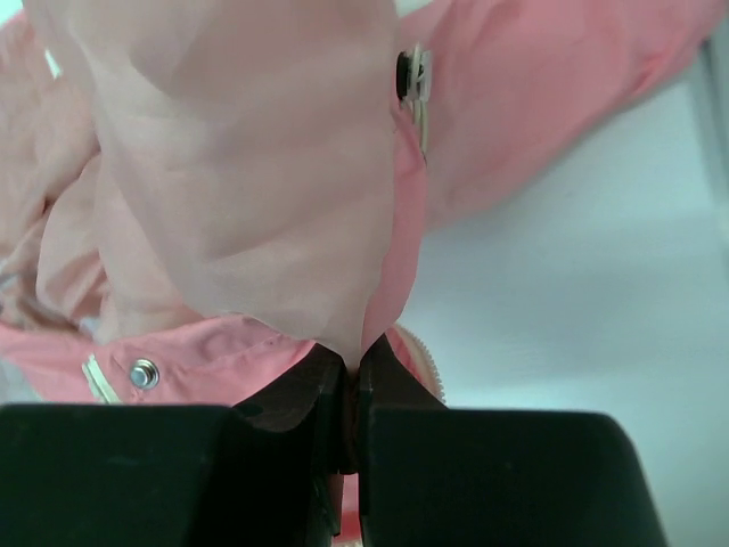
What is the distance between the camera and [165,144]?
0.107 metres

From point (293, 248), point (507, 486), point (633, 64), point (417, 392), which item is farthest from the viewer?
point (633, 64)

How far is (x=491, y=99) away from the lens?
372mm

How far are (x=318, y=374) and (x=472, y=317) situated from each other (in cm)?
31.5

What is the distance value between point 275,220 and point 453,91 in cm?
31.4

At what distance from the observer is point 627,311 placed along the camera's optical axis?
0.379 meters

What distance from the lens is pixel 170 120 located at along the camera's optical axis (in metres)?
0.106

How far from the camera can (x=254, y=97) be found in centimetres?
10.6

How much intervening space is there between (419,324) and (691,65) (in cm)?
32.3

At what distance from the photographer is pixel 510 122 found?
1.207 feet

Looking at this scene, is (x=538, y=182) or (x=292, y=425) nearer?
(x=292, y=425)

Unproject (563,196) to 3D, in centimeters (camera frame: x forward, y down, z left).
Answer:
(38.7, -6.4, -16.4)

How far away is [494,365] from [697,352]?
169mm

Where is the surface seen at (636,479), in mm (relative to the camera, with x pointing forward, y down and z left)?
(33, 15, -19)

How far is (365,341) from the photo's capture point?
11.4 cm

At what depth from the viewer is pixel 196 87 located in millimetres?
104

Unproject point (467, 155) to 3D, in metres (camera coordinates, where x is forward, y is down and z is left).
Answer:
(0.367, -0.094, -0.076)

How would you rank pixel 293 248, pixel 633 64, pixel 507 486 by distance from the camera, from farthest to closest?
pixel 633 64 > pixel 293 248 > pixel 507 486

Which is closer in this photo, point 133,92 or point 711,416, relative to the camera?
point 133,92

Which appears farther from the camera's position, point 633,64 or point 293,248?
point 633,64

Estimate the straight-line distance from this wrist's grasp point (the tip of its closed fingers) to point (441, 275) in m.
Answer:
0.256

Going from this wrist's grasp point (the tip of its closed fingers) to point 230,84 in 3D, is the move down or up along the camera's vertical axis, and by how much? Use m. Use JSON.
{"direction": "up", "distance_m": 0.063}

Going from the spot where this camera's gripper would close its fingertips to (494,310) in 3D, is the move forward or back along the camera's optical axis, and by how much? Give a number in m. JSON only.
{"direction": "forward", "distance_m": 0.243}

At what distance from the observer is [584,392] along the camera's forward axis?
382 millimetres

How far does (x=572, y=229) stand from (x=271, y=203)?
0.340 meters

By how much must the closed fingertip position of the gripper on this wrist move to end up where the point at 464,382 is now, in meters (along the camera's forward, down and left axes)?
(0.245, 0.080, -0.085)

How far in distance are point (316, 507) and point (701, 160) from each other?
17.34 inches
